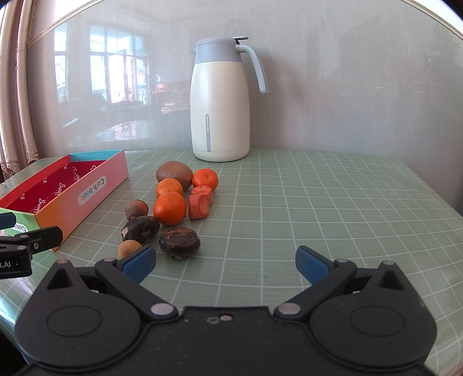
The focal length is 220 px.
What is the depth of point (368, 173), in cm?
38.7
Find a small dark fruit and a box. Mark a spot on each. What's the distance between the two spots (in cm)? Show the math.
Small dark fruit: at (179, 243), depth ~ 19.2 cm
Box: at (58, 196), depth ~ 21.1 cm
Offset in the image plane ~ 17.4 cm
Depth offset = 21.1 - 19.2 = 1.9 cm
Total distance = sqrt(offset in the image plane**2 + depth offset**2) = sqrt(17.4**2 + 1.9**2) = 17.5 cm
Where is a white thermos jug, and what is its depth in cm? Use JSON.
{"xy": [219, 95], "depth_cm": 38.3}
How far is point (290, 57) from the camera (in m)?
0.428
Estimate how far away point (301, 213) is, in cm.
27.3
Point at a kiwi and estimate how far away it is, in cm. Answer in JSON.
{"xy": [176, 170], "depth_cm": 31.3}
